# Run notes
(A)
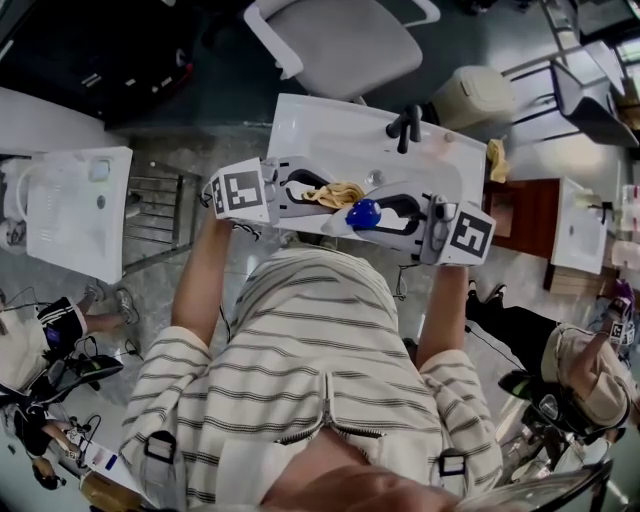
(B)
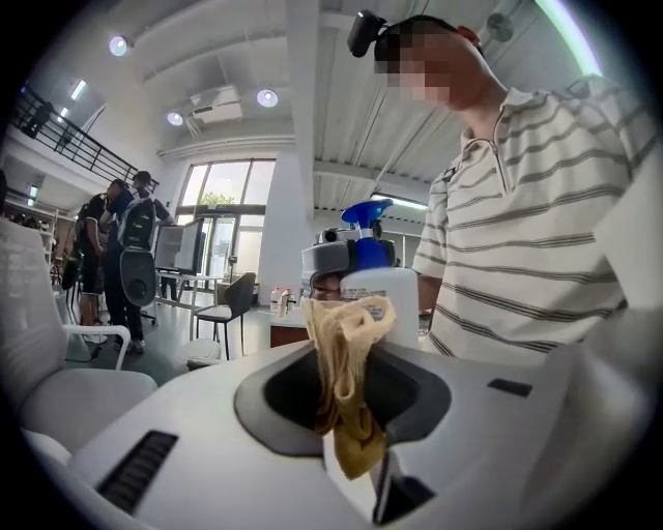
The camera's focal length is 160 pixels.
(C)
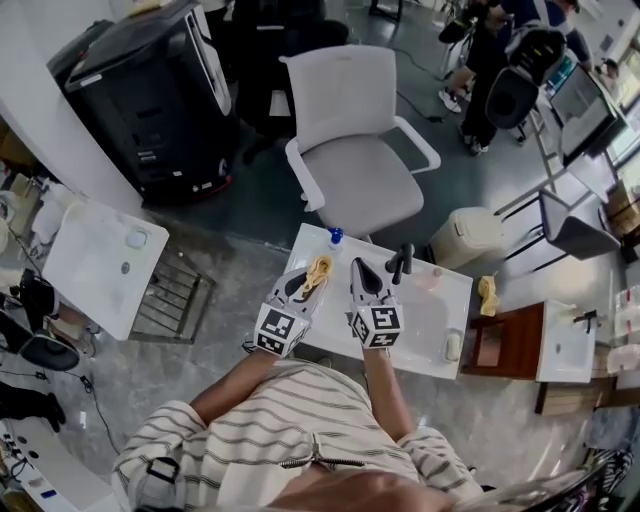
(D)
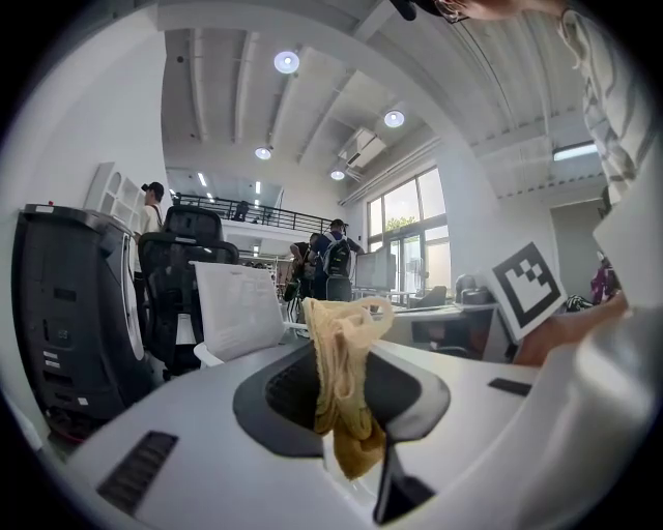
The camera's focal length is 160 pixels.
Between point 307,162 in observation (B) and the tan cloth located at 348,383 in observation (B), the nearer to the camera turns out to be the tan cloth located at 348,383 in observation (B).
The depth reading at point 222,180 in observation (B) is 4.01 meters.
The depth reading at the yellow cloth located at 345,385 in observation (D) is 0.08 meters.
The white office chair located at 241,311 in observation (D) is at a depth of 0.66 meters.
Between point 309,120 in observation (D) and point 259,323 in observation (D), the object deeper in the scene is point 309,120 in observation (D).
